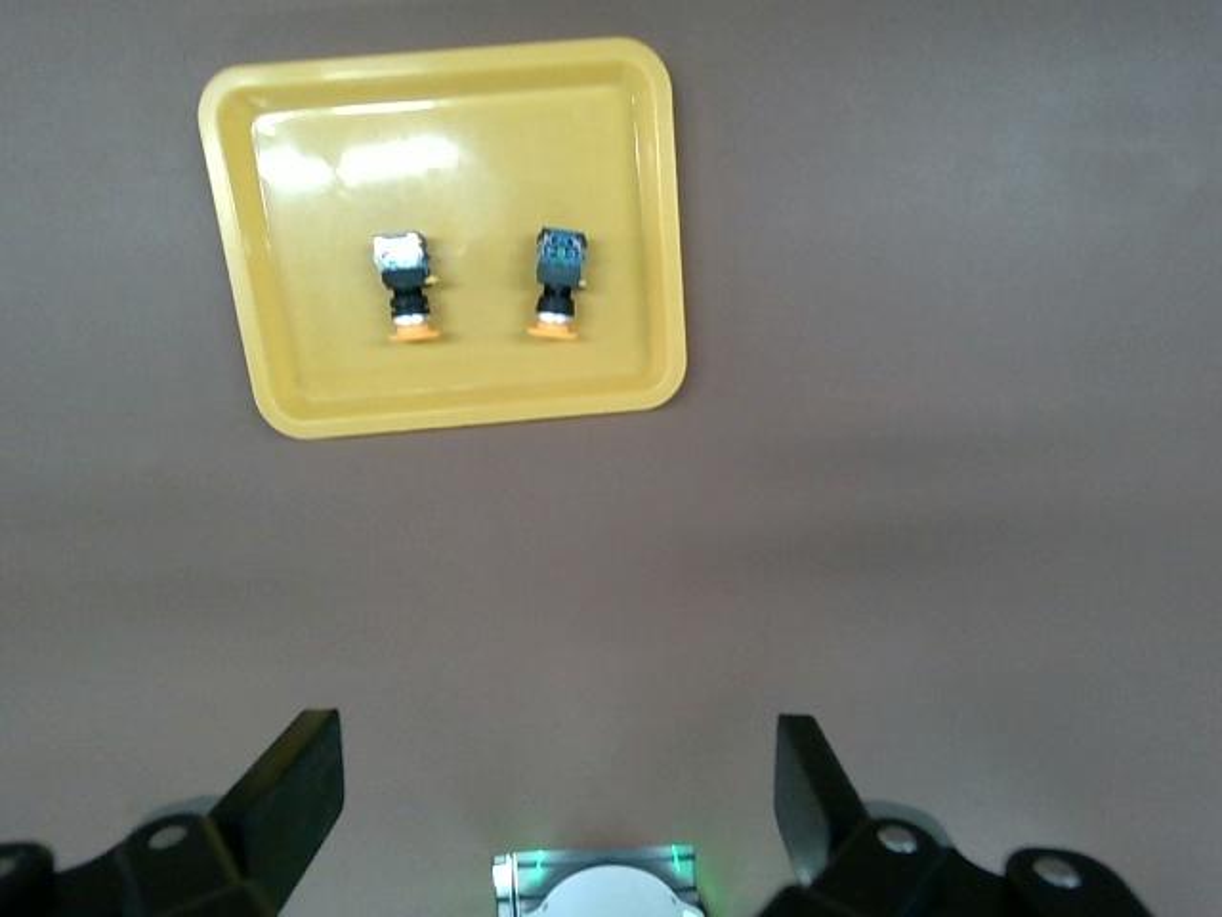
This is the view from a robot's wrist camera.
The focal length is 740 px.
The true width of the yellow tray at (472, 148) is 0.33 metres.
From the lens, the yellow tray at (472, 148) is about 0.55 metres away.
